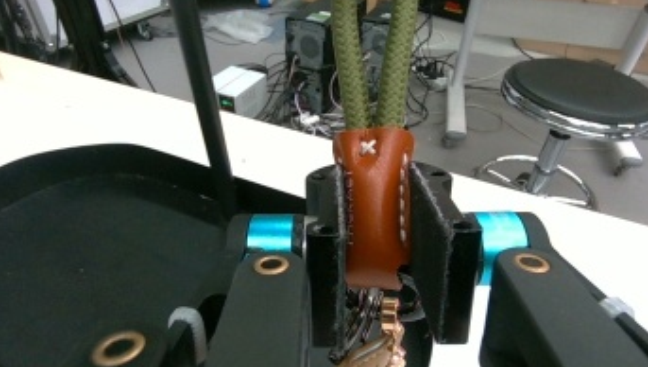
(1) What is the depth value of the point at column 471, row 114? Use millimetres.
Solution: Roughly 1765mm from the viewpoint.
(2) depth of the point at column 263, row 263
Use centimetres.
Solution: The camera is 7.0cm from the point at column 263, row 263.
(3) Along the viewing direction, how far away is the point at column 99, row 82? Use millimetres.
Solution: That's 449mm.
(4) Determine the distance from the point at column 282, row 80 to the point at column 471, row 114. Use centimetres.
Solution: 82.2cm
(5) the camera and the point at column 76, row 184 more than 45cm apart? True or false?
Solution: false
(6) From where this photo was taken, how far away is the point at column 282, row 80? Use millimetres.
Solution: About 1610mm from the camera.
